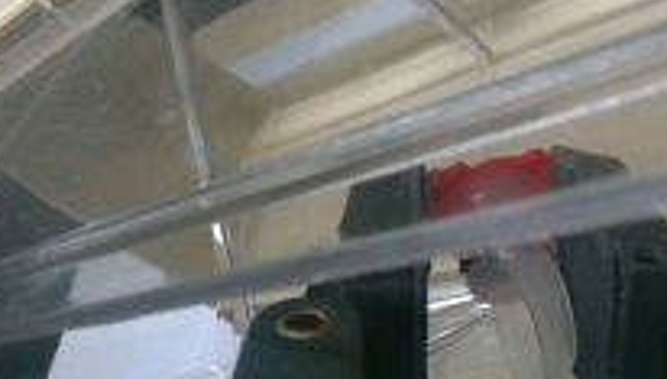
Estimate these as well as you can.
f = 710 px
the spot at pixel [43, 186] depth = 10.0 in
range the spot at pixel [98, 199] to the spot at pixel [658, 367] = 8.9 in
range the spot at pixel [85, 192] to the spot at pixel [451, 46] = 5.5 in
closer to camera (the spot at pixel [357, 76] vs the spot at pixel [665, 315]) = The spot at pixel [665, 315]
